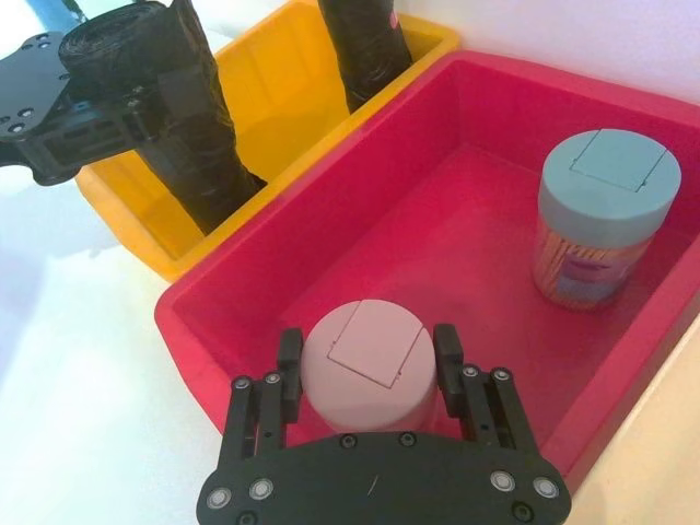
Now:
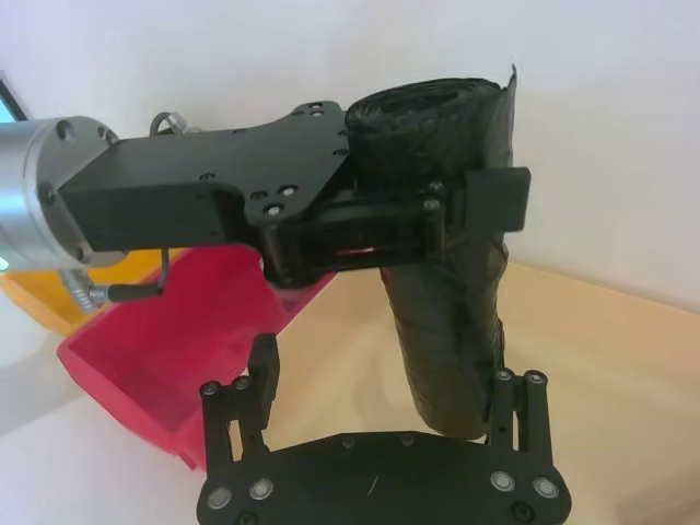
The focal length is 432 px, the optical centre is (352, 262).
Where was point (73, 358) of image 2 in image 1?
[180, 337]
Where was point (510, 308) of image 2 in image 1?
out of view
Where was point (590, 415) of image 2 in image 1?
out of view
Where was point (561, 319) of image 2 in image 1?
out of view
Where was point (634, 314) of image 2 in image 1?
out of view
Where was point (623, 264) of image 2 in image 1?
out of view
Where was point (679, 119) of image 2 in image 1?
out of view
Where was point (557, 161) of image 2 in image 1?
out of view
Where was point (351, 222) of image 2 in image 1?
moved
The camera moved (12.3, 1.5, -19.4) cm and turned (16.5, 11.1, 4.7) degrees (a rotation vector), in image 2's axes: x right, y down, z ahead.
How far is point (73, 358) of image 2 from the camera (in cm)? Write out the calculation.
Match in image 1: (180, 337)
Lens distortion: small
Without the rotation = (180, 337) rotated by (-16.5, -11.1, -4.7) degrees = (60, 515)
Parallax in y = 515 - 358 = 157 px
Pixels from centre = 515 - 262 = 253 px
Depth = (focal length * move down - pixels from centre * move ahead) / parallax = (432 * 1.5 - 253 * (-19.4)) / 157 = (648 - (-4908.2)) / 157 = 5556.2 / 157 = 35.4 cm
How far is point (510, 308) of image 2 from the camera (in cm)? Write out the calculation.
Match in image 1: out of view, so can't triangulate
Depth: about 35.9 cm
